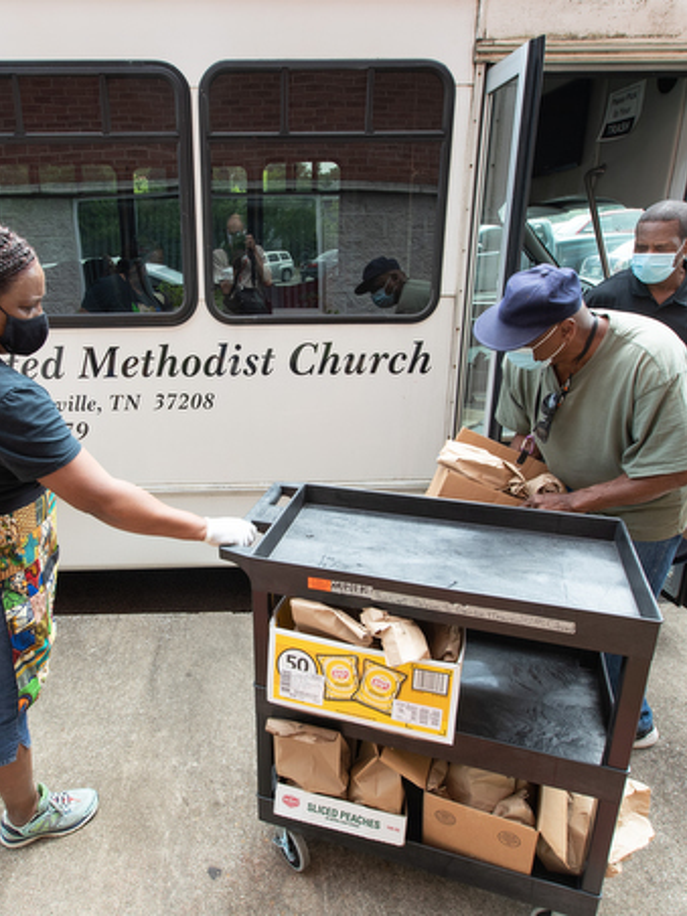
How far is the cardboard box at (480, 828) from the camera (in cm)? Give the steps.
Edges: (422, 817), (535, 852)
Real span ~ 30.5 cm
Apparent span = sqrt((535 - 422)**2 + (852 - 817)**2) = 118 px
Focal length ~ 690 px
Distance from the camera = focal length * real span / apparent span = 690 * 30.5 / 118 = 178.3 cm
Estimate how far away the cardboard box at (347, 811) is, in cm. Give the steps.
Edges: (274, 798), (405, 832)
Real span ~ 37.3 cm
Apparent span = sqrt((405 - 274)**2 + (832 - 798)**2) = 135 px
Distance from the camera = focal length * real span / apparent span = 690 * 37.3 / 135 = 190.6 cm
